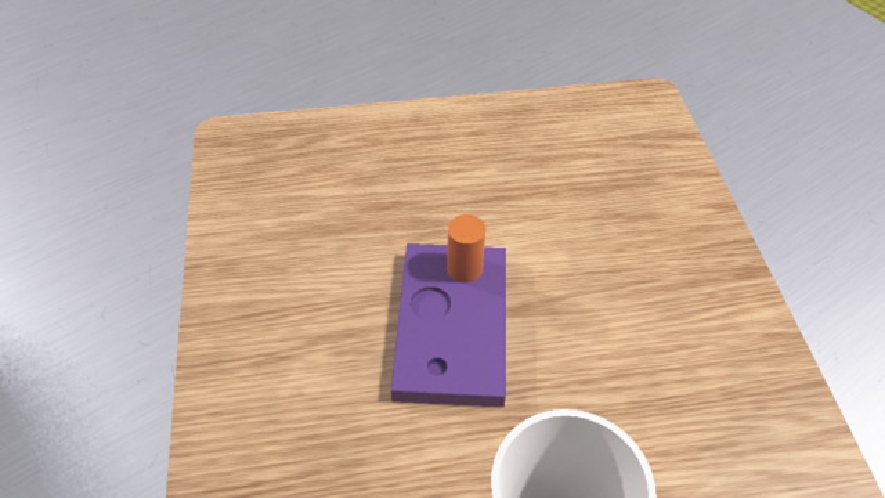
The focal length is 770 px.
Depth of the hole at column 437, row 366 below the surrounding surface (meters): 0.006
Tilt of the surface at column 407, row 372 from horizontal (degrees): 0
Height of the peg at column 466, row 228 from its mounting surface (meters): 0.040
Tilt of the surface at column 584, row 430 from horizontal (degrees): 84
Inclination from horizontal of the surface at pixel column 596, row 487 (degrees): 84
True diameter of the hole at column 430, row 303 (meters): 0.026
